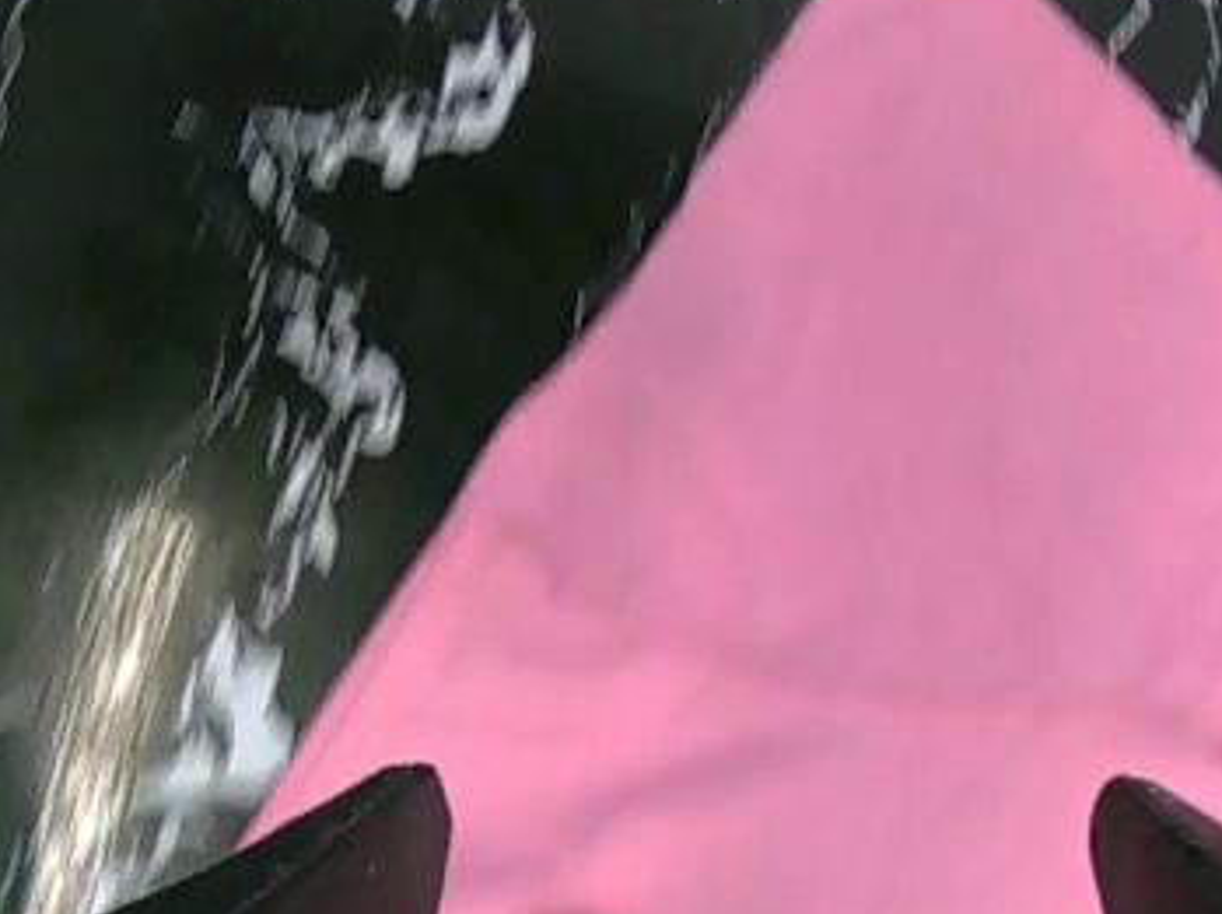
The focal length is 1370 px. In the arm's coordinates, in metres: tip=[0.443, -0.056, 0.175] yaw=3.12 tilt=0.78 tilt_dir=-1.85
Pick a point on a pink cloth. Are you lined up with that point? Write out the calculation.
Pink cloth: pixel (915, 516)
Where the gripper would land if lowered vertically: (591, 632)
Gap right in the image ≈ 0.076 m
Gap up in the image ≈ 0.027 m
Image right, in the arm's axes = (cos(yaw), sin(yaw)) = (cos(3.12), sin(3.12)) = (-1.000, 0.022)
Image up, in the arm's axes = (-sin(yaw), cos(yaw)) = (-0.022, -1.000)
Move = gap right · image right + gap up · image up = 0.076 · (-1.000, 0.022) + 0.027 · (-0.022, -1.000) = (-0.077, -0.025) m
Goal = tip + move = (0.443, -0.056) + (-0.077, -0.025) = (0.366, -0.081) m
Length of the move = √((-0.077)² + (-0.025)²) = 0.081 m
Lined up (within 0.02 m)? 0.081 ≥ 0.02, so no
